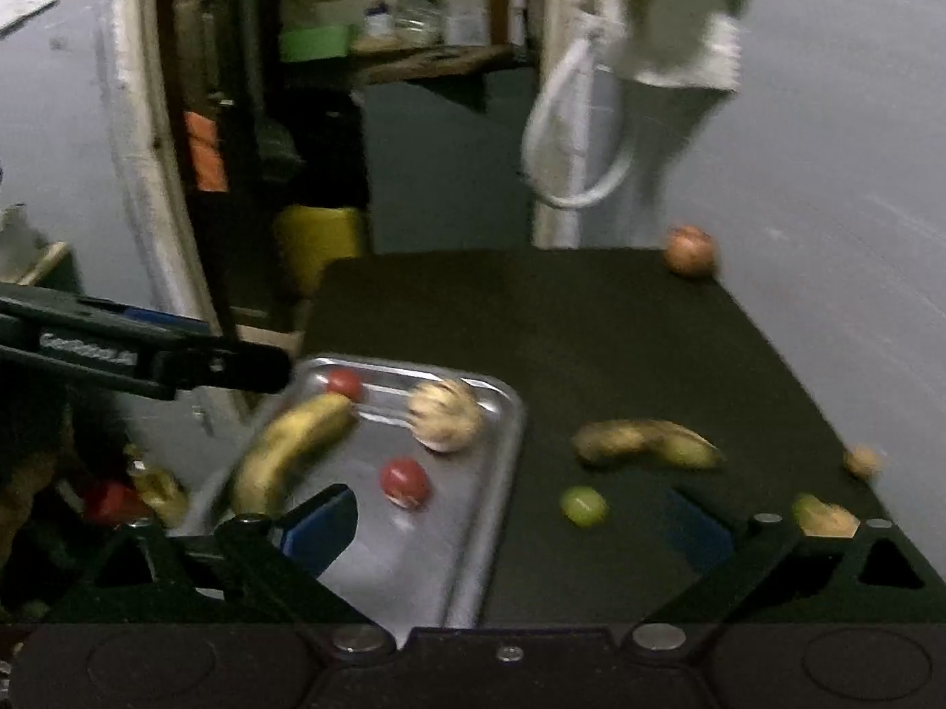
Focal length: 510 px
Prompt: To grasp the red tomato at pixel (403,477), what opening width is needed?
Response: 3.4 cm.

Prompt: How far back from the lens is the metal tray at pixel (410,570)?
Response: 29.6 cm.

